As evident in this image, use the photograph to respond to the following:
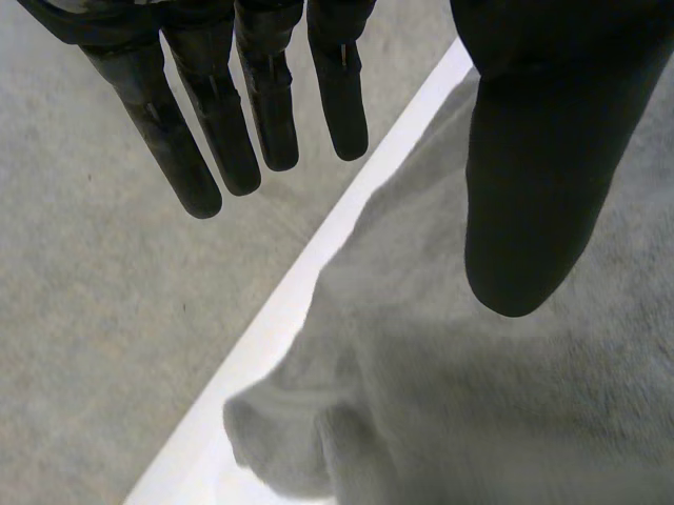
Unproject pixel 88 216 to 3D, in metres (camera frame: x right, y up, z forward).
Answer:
(-0.349, 0.056, 0.575)

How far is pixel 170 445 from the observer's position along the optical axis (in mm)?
585

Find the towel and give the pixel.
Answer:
(507, 401)

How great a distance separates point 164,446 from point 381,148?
60.3 cm

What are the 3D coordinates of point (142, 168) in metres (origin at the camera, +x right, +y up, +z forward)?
(-0.289, 0.129, 0.609)

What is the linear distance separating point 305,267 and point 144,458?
363 millimetres

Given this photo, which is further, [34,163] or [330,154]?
[330,154]

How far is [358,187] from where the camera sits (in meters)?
0.708

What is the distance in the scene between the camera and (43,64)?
0.558 meters

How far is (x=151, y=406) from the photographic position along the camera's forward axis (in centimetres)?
60.3

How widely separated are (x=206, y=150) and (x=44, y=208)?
0.778 ft

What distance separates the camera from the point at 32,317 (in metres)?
0.543

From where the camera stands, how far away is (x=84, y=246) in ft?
1.877

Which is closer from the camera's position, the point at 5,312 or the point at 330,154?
the point at 5,312

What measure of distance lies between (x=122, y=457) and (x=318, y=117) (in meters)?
0.622

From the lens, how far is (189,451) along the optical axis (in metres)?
0.509

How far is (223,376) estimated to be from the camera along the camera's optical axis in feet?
1.973
